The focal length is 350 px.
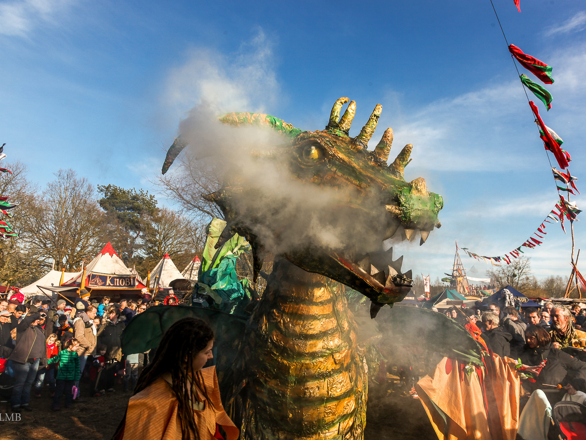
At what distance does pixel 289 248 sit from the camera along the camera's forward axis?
1752 mm

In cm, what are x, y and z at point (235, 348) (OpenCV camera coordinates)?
(-39, 86, 239)

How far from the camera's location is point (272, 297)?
206 centimetres

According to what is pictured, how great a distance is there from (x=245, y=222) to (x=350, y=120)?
36.0 inches

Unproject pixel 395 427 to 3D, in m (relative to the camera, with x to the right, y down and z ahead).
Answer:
(0.92, 1.85, 3.13)

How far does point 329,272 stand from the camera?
1725 mm

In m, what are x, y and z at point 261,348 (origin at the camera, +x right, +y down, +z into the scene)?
(-0.17, 0.69, 1.92)

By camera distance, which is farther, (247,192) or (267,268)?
(267,268)

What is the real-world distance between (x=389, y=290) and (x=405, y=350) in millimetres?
1672

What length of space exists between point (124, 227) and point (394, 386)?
36.9 metres

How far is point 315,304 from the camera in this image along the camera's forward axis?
1.93m

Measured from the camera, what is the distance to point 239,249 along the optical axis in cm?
541

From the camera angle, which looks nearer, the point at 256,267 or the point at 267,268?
the point at 256,267

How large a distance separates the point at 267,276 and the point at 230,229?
2.79ft

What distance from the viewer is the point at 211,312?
8.94 feet

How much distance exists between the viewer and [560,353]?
4093 mm

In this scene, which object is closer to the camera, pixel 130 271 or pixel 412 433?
pixel 412 433

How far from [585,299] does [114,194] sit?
131 ft

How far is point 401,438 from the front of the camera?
302cm

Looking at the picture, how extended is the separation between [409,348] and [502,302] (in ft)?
38.7

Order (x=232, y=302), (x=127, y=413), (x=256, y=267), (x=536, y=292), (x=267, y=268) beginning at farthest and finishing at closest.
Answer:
1. (x=536, y=292)
2. (x=267, y=268)
3. (x=232, y=302)
4. (x=256, y=267)
5. (x=127, y=413)

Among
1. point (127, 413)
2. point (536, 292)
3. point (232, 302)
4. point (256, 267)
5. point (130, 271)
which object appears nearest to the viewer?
point (127, 413)

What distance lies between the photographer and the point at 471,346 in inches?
106
